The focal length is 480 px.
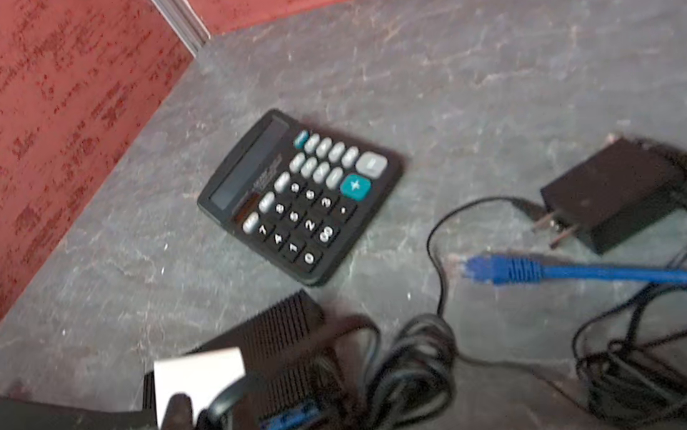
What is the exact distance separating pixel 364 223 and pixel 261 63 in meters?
0.339

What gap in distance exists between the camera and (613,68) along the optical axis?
374mm

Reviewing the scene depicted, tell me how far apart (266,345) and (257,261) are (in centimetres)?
10.0

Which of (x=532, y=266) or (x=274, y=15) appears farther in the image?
(x=274, y=15)

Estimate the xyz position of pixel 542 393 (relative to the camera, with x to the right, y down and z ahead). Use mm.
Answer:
(88, 77, 281)

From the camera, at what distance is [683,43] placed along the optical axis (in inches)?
14.32

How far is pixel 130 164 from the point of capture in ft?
2.108

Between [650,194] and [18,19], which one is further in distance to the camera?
[18,19]

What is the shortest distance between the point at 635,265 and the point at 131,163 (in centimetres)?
56.0

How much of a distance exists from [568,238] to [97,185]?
64.0cm

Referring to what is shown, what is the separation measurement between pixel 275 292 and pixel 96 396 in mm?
187

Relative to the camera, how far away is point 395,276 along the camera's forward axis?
35.1 centimetres

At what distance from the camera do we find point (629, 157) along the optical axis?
0.996 ft

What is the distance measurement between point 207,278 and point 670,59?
14.02 inches

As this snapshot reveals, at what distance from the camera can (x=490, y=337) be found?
12.01 inches

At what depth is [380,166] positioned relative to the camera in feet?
1.292

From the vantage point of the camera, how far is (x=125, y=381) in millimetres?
400

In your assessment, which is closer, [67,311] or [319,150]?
[319,150]

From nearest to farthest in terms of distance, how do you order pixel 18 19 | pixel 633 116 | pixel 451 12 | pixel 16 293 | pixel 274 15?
pixel 633 116, pixel 451 12, pixel 18 19, pixel 16 293, pixel 274 15

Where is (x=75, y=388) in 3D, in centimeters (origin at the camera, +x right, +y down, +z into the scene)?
(-24.7, 15.5, 42.1)

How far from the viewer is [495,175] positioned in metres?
0.365

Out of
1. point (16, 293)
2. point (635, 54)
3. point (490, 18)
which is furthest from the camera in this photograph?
point (16, 293)

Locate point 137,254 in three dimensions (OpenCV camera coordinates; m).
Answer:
(-0.224, 0.044, 0.501)
